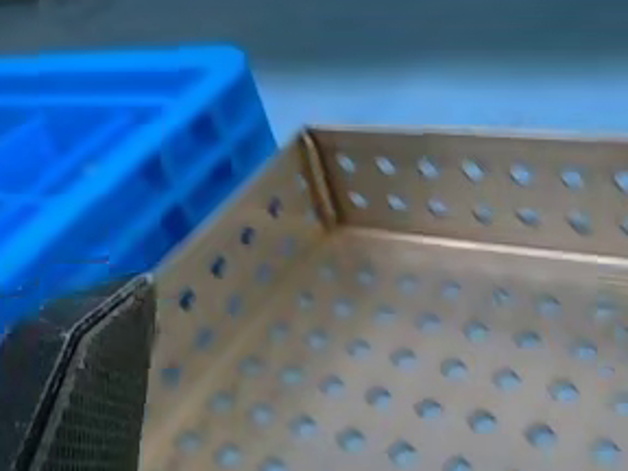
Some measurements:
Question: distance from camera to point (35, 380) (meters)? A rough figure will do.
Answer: 0.07 m

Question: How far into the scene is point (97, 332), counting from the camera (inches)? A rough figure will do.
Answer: 3 in

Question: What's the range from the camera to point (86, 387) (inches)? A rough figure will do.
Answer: 3 in

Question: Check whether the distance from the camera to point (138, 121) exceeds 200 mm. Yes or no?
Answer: yes

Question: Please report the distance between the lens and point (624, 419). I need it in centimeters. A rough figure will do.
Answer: 19 cm

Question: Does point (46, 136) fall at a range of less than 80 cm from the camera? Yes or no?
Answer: yes

